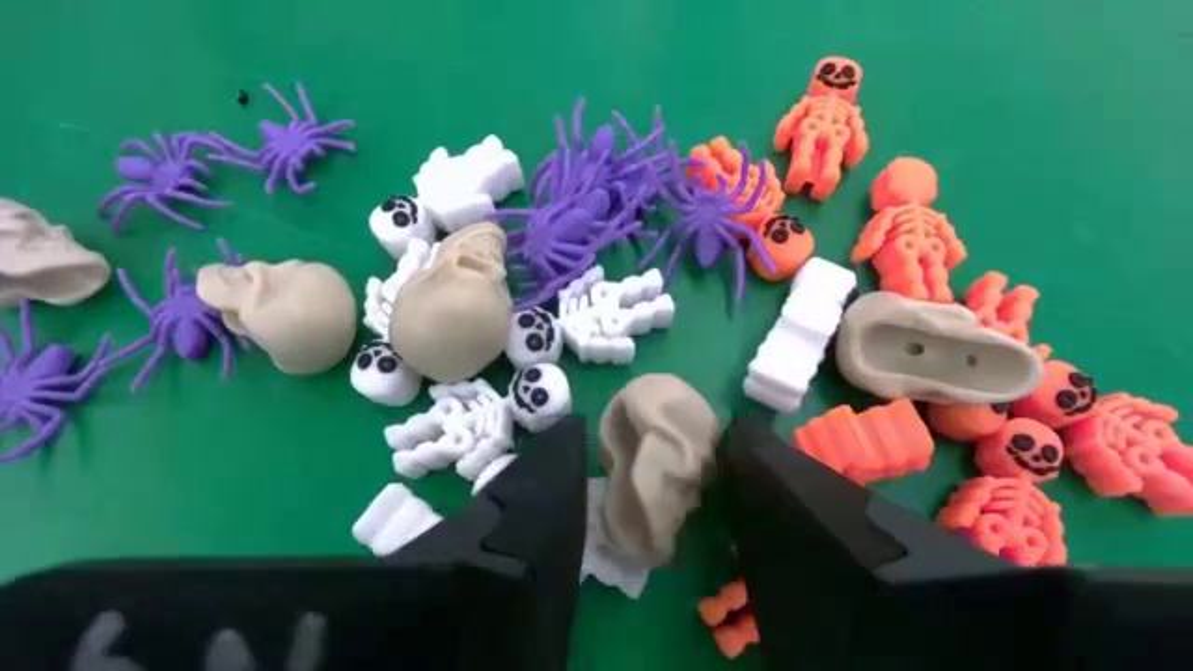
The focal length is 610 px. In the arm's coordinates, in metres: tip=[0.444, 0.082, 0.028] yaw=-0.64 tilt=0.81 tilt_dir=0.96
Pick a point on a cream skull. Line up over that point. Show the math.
Cream skull: at (657, 448)
Spot straight below the gripper: (656, 438)
Offset right in the picture ~ -0.001 m
Offset up in the picture ~ -0.003 m
Picture right, in the arm's axes = (cos(yaw), sin(yaw)) = (cos(-0.64), sin(-0.64)) = (0.802, -0.597)
Picture up, in the arm's axes = (-sin(yaw), cos(yaw)) = (0.597, 0.802)
Move = offset right * picture right + offset up * picture up = -0.001 * (0.802, -0.597) + (-0.003) * (0.597, 0.802) = (-0.003, -0.002) m
Target = tip + move = (0.444, 0.082) + (-0.003, -0.002) = (0.441, 0.080) m
Length of the move = sqrt((-0.003)**2 + (-0.002)**2) = 0.004 m
Lined up before the move (within 0.02 m)? 0.004 < 0.02, so yes
